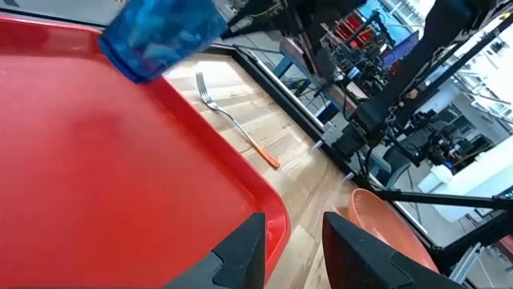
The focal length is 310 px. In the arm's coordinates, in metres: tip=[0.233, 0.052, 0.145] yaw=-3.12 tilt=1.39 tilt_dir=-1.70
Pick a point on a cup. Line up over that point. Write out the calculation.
Cup: at (164, 33)
Going straight down, the gripper lands: below the picture
Gap right in the picture: about -0.105 m
Gap up in the picture: about 0.244 m
Picture right, in the arm's axes = (cos(yaw), sin(yaw)) = (cos(-3.12), sin(-3.12)) = (-1.000, -0.022)
Picture up, in the arm's axes = (-sin(yaw), cos(yaw)) = (0.022, -1.000)
Move = gap right * picture right + gap up * picture up = -0.105 * (-1.000, -0.022) + 0.244 * (0.022, -1.000) = (0.110, -0.242) m
Goal = tip + move = (0.233, 0.052) + (0.110, -0.242) = (0.343, -0.190) m
Distance to move = sqrt(0.110^2 + (-0.242)^2) = 0.266 m
Lined up before the move (within 0.02 m)? 0.266 >= 0.02, so no
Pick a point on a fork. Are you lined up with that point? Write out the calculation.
Fork: at (235, 125)
Going straight down, the gripper lands: below the picture
Gap right in the picture: about 0.034 m
Gap up in the picture: about 0.401 m
Picture right, in the arm's axes = (cos(yaw), sin(yaw)) = (cos(-3.12), sin(-3.12)) = (-1.000, -0.022)
Picture up, in the arm's axes = (-sin(yaw), cos(yaw)) = (0.022, -1.000)
Move = gap right * picture right + gap up * picture up = 0.034 * (-1.000, -0.022) + 0.401 * (0.022, -1.000) = (-0.025, -0.402) m
Goal = tip + move = (0.233, 0.052) + (-0.025, -0.402) = (0.208, -0.350) m
Distance to move = sqrt((-0.025)^2 + (-0.402)^2) = 0.403 m
Lined up (within 0.02 m)? 0.403 >= 0.02, so no
